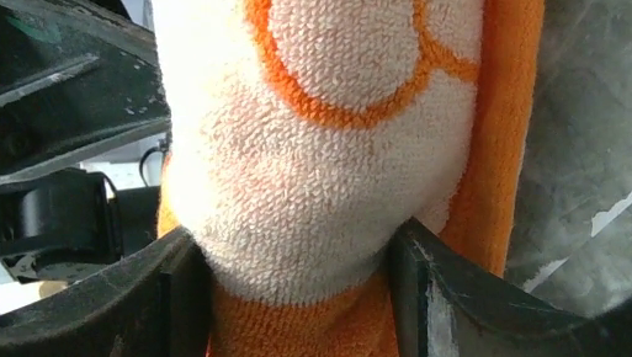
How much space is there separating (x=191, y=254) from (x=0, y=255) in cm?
34.7

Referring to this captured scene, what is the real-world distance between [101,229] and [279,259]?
1.173 feet

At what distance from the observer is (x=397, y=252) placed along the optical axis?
116mm

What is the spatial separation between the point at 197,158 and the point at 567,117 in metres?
0.082

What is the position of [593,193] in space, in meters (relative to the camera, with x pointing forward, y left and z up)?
(0.115, -0.061, -0.003)

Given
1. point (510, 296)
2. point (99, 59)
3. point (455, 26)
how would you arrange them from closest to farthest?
point (510, 296)
point (455, 26)
point (99, 59)

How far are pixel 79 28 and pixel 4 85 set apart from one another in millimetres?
39

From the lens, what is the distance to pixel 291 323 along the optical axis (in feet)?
0.378

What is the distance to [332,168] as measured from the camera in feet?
0.342

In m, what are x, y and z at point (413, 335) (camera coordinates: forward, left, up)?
(0.099, -0.018, -0.029)

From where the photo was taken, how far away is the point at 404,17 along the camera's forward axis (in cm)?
9.8

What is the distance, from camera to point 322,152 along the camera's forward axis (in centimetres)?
10.3

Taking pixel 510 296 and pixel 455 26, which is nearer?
pixel 510 296

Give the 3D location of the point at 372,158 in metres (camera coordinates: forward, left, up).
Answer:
(0.105, -0.011, 0.004)

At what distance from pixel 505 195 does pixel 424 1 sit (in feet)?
0.165

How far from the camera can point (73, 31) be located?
0.458 ft

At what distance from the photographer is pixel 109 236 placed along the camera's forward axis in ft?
1.421

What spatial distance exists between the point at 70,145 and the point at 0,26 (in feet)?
0.124

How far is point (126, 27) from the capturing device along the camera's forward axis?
13.6 cm

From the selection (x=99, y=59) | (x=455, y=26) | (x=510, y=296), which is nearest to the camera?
(x=510, y=296)

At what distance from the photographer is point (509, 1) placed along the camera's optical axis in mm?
108

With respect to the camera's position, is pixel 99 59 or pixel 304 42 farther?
pixel 99 59
